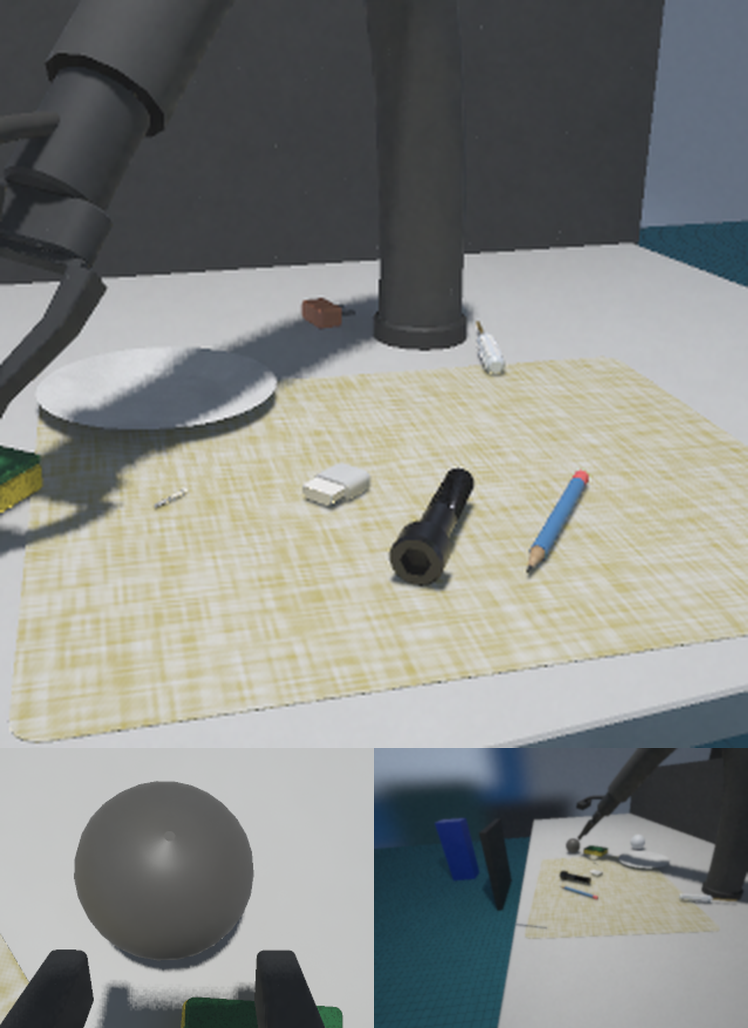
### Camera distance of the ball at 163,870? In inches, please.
5.3

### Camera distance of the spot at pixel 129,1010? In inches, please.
7.3

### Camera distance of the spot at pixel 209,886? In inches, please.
5.5

